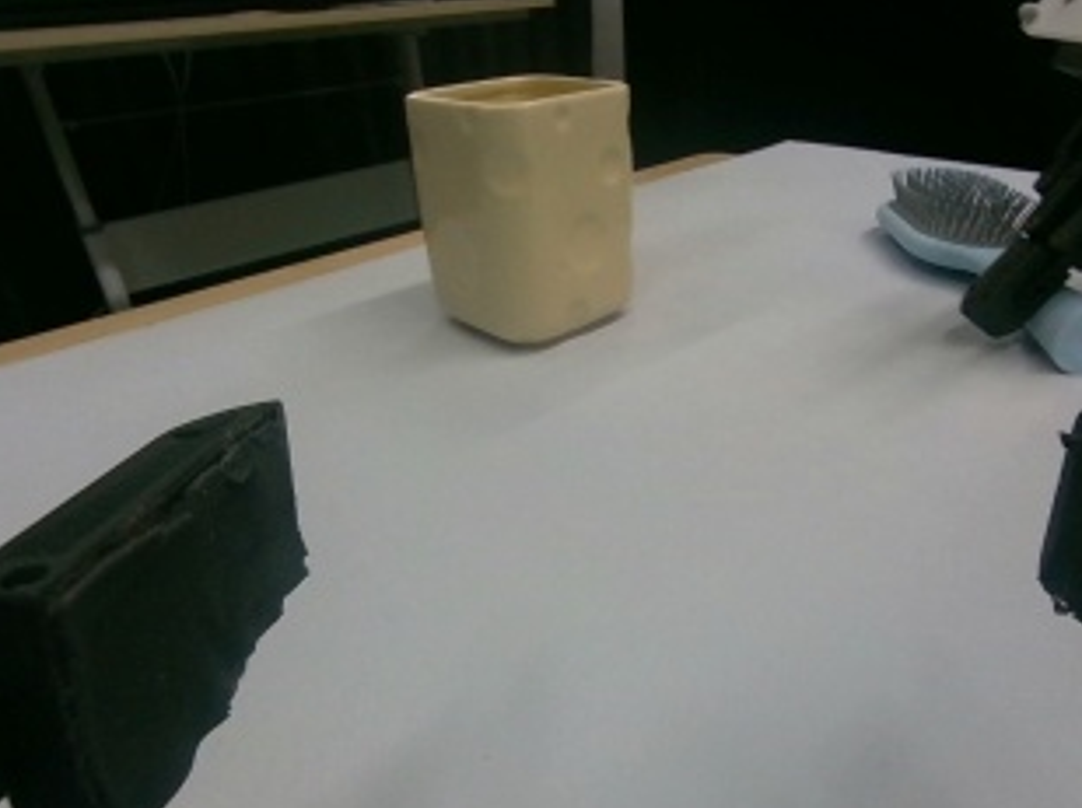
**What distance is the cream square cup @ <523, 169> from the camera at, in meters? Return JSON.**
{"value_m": 0.320}

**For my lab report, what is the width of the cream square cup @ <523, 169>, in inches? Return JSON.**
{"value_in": 3.9}

